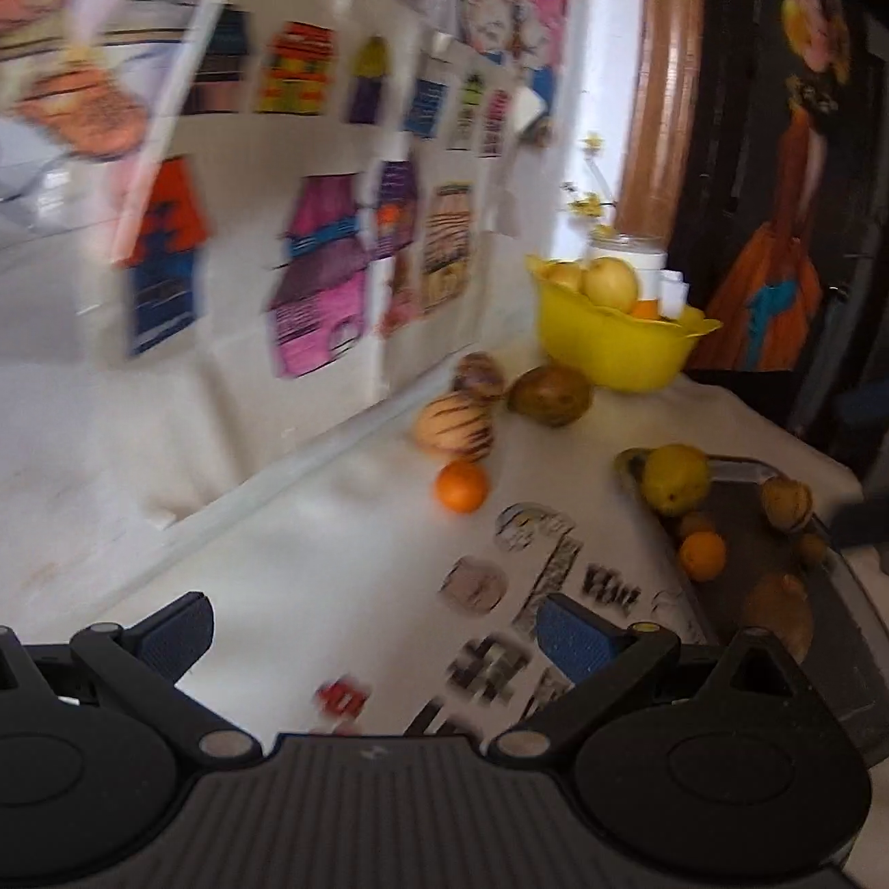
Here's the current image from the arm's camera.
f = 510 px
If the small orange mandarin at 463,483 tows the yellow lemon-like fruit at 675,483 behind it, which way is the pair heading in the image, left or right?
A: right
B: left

B

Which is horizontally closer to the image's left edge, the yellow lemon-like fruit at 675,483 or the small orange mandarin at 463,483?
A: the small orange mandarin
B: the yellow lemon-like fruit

A

